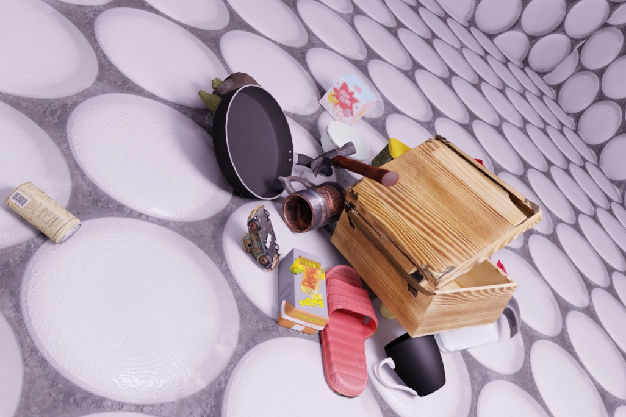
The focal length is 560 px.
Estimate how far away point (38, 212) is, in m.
0.680
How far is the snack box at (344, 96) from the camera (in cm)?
140.3
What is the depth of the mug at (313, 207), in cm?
104.7
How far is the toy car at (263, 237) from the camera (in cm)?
90.7
